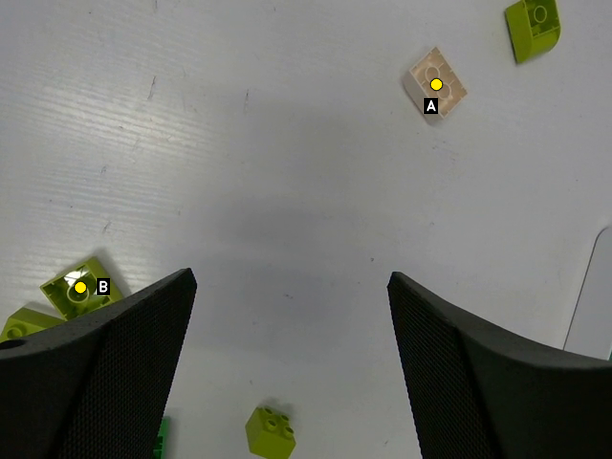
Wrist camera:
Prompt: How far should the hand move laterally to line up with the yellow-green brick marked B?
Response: 5.6 inches to the left, approximately.

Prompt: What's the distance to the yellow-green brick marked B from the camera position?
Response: Its depth is about 9.7 inches.

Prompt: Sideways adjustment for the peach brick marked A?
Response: About 4.1 inches to the right.

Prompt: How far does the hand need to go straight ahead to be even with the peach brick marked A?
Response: About 7.5 inches, forward only.

